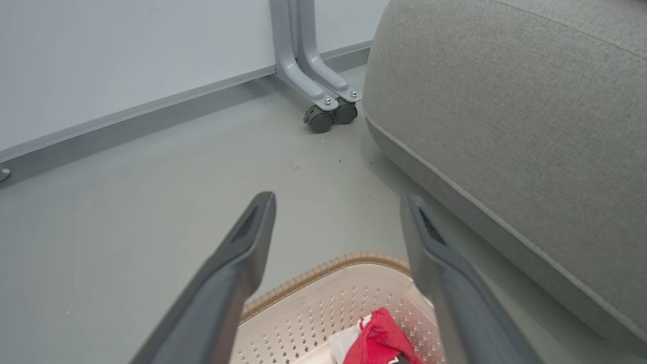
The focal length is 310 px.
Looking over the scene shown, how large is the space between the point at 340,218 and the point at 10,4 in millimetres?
564

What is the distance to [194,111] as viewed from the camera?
2.366 feet

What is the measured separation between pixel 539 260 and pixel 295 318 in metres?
0.293

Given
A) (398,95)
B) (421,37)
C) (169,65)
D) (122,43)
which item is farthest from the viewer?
(169,65)

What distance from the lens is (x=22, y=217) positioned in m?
0.502

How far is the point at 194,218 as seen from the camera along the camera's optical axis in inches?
20.16

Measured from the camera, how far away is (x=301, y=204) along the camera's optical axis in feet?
1.772

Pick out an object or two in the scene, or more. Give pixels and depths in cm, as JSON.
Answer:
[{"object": "wall", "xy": [81, 43], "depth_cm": 48.6}]

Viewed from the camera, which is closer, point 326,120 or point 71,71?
point 71,71

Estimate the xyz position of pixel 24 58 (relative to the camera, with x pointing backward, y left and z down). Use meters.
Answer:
(-0.451, 0.448, -0.186)

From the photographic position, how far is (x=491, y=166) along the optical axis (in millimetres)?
359

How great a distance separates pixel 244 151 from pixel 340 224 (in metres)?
0.256

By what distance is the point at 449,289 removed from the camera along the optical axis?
7.2 cm

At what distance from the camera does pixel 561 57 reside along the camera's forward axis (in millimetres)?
278

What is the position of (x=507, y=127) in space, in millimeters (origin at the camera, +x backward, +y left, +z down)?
(-327, -197, -58)

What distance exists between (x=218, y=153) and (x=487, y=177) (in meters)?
0.480

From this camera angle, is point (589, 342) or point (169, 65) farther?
point (169, 65)

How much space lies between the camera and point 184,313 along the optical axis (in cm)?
6.3
